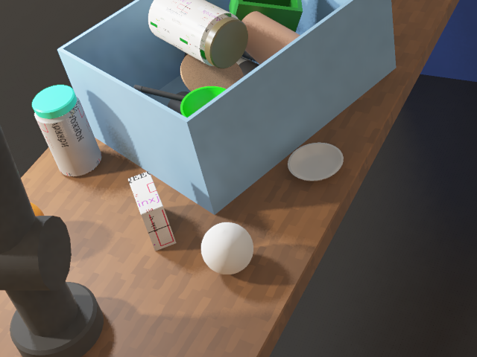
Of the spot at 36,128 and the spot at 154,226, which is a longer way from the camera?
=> My answer is the spot at 36,128.
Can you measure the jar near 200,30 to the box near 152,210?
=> About 0.273 m apart.
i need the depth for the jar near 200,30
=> Close to 1.162 m.
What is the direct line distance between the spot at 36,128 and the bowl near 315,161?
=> It comes to 2.011 m.
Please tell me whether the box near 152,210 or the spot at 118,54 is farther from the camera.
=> The spot at 118,54 lies farther out.
